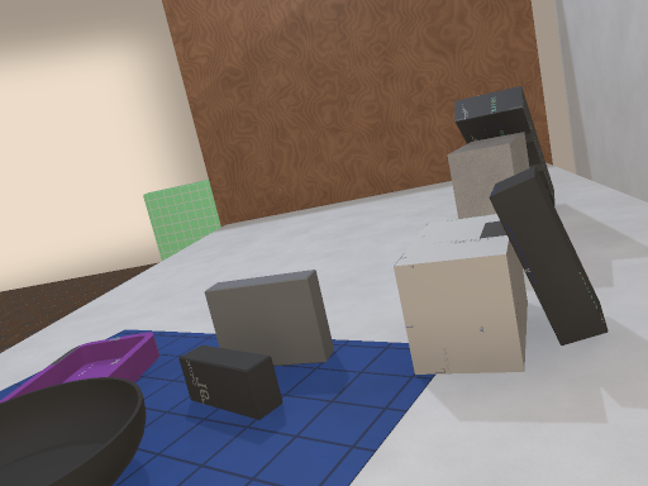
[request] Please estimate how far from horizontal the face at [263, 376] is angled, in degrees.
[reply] 90°
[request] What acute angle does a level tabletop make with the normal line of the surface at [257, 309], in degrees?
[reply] 0°
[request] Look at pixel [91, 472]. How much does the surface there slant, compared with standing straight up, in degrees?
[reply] 7°
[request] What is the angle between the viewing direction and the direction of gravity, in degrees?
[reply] 79°
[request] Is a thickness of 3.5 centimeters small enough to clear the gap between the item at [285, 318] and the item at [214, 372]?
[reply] no
